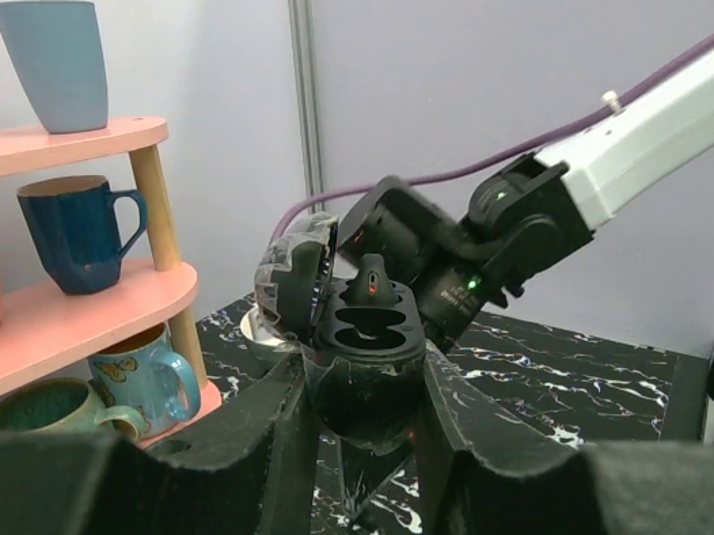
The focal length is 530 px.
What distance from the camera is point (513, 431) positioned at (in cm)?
8.1

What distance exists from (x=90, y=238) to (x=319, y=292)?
504mm

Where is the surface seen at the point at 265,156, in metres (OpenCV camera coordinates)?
(-0.166, -0.200, 0.972)

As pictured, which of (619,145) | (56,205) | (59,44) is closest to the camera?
(619,145)

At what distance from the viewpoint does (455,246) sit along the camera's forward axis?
14.24 inches

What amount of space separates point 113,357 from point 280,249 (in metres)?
0.507

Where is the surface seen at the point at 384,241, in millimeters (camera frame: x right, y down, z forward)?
(19, -17, 355)

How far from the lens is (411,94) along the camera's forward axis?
2.949 ft

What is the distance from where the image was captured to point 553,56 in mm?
756

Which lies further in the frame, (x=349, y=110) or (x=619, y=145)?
(x=349, y=110)

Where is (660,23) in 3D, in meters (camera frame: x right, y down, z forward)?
(0.391, -0.314, 0.673)

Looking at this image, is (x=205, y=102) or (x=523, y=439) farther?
(x=205, y=102)

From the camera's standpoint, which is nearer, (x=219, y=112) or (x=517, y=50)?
(x=517, y=50)

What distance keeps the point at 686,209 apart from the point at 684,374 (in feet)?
0.750

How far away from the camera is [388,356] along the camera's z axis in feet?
0.336

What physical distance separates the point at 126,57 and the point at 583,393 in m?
0.750

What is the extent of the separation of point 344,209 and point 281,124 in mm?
204

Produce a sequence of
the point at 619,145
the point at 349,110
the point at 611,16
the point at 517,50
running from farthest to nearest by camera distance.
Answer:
the point at 349,110 → the point at 517,50 → the point at 611,16 → the point at 619,145

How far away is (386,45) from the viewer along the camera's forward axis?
898 mm

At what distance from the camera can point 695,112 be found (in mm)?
331

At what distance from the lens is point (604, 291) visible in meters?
0.823

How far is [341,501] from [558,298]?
0.525 meters

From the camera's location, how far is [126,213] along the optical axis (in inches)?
25.90
